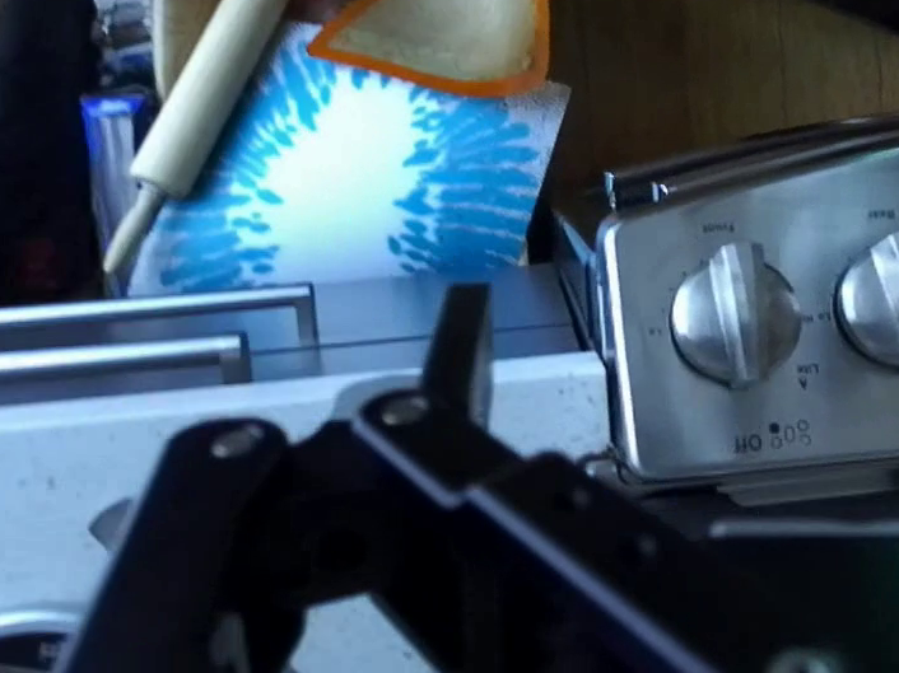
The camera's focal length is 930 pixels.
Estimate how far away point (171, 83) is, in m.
0.986
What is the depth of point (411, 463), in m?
0.106
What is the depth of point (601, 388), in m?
0.395
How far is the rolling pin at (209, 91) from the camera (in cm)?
91.5
